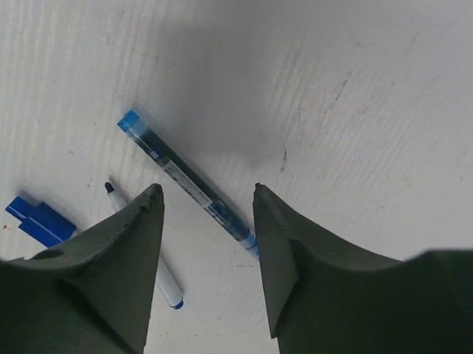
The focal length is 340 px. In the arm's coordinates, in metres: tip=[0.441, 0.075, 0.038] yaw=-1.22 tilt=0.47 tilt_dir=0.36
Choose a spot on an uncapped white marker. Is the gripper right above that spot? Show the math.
Uncapped white marker: at (168, 286)
Spot straight below the gripper: (209, 171)
Error right in the image: about -0.022 m
Error up in the image: about -0.073 m
Image right, in the arm's axes = (cos(yaw), sin(yaw)) = (cos(-1.22), sin(-1.22)) = (0.344, -0.939)
Image up, in the arm's axes = (-sin(yaw), cos(yaw)) = (0.939, 0.344)
Move = error right * image right + error up * image up = -0.022 * (0.344, -0.939) + (-0.073) * (0.939, 0.344) = (-0.076, -0.004) m
Goal = tip + move = (0.441, 0.075) + (-0.076, -0.004) = (0.365, 0.071) m
Distance to move = sqrt((-0.076)^2 + (-0.004)^2) = 0.076 m
Lined up (within 0.02 m)? 0.076 >= 0.02, so no
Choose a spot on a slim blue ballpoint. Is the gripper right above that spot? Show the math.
Slim blue ballpoint: at (187, 181)
Spot straight below the gripper: (209, 171)
Error right in the image: about -0.011 m
Error up in the image: about -0.003 m
Image right, in the arm's axes = (cos(yaw), sin(yaw)) = (cos(-1.22), sin(-1.22)) = (0.344, -0.939)
Image up, in the arm's axes = (-sin(yaw), cos(yaw)) = (0.939, 0.344)
Move = error right * image right + error up * image up = -0.011 * (0.344, -0.939) + (-0.003) * (0.939, 0.344) = (-0.007, 0.009) m
Goal = tip + move = (0.441, 0.075) + (-0.007, 0.009) = (0.434, 0.084) m
Distance to move = sqrt((-0.007)^2 + 0.009^2) = 0.011 m
Lined up (within 0.02 m)? 0.011 < 0.02, so yes
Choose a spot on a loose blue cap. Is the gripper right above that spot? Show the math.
Loose blue cap: at (41, 218)
Spot straight below the gripper: (209, 171)
Error right in the image: about -0.083 m
Error up in the image: about -0.023 m
Image right, in the arm's axes = (cos(yaw), sin(yaw)) = (cos(-1.22), sin(-1.22)) = (0.344, -0.939)
Image up, in the arm's axes = (-sin(yaw), cos(yaw)) = (0.939, 0.344)
Move = error right * image right + error up * image up = -0.083 * (0.344, -0.939) + (-0.023) * (0.939, 0.344) = (-0.050, 0.070) m
Goal = tip + move = (0.441, 0.075) + (-0.050, 0.070) = (0.391, 0.145) m
Distance to move = sqrt((-0.050)^2 + 0.070^2) = 0.086 m
Lined up (within 0.02 m)? 0.086 >= 0.02, so no
